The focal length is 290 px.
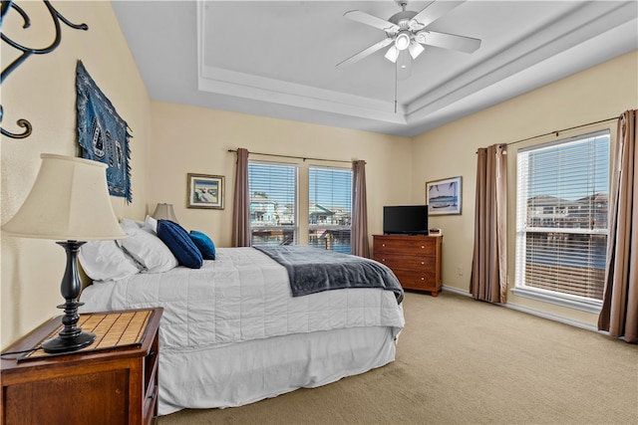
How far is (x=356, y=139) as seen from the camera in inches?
202

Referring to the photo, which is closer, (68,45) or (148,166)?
(68,45)

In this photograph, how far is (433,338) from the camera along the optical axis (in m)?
2.77

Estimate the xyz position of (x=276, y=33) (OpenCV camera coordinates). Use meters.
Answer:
(-0.42, -1.77, 2.88)

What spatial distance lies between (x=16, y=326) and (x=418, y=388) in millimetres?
2115

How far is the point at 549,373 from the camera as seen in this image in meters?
2.15

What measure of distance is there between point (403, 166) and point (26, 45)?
520cm

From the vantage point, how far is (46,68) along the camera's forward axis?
129cm

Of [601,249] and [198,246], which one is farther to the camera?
[601,249]

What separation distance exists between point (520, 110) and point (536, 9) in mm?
1412

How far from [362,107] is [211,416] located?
413cm

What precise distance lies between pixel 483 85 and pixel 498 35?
64cm

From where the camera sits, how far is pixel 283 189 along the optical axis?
15.4 ft

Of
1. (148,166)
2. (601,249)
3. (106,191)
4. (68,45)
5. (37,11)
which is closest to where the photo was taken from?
(106,191)

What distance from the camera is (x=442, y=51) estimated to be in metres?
3.20

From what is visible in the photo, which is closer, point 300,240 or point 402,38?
point 402,38

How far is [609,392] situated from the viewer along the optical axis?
1.92 meters

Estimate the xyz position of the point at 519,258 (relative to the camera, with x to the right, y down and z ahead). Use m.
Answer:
(2.59, 0.59, 3.78)

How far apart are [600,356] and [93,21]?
452 cm

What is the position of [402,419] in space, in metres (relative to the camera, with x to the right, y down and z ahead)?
(0.47, 1.18, 1.66)

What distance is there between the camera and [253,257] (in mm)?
2619

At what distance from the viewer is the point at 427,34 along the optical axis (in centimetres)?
247

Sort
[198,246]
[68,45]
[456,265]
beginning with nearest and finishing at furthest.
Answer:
[68,45] < [198,246] < [456,265]
